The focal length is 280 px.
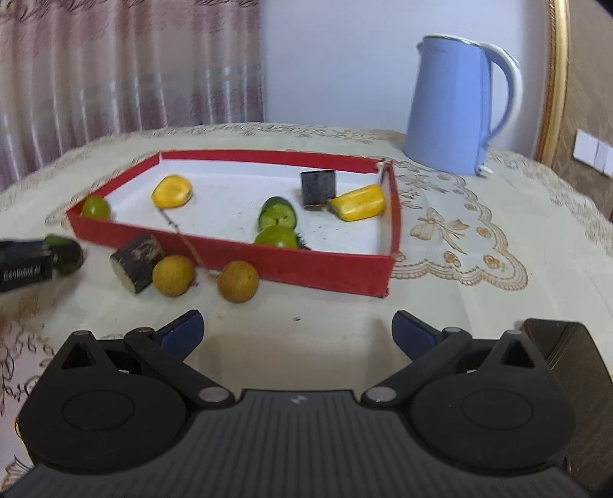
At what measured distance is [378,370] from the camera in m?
0.141

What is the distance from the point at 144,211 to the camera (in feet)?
0.940

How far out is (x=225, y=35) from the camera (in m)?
1.025

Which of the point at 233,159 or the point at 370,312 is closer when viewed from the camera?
the point at 370,312

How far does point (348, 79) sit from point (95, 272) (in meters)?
1.195

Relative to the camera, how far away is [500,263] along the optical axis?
0.711 feet

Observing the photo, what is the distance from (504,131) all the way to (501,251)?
0.785 ft

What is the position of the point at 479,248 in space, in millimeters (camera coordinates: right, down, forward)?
(175, 6, 236)

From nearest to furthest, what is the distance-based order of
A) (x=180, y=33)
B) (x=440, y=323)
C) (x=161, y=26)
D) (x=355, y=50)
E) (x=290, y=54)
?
(x=440, y=323) → (x=161, y=26) → (x=180, y=33) → (x=355, y=50) → (x=290, y=54)

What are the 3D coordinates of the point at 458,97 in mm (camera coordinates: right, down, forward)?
(250, -226, 352)

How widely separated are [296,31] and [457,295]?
132.4cm

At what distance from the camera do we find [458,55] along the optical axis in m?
0.315

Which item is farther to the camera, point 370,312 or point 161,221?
point 161,221

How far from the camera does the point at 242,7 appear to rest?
100.7 centimetres

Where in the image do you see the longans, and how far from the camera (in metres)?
(238,282), 0.175 metres

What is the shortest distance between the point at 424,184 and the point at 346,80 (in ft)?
3.104

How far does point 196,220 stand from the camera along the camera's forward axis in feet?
0.875

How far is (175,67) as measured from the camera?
0.912 meters
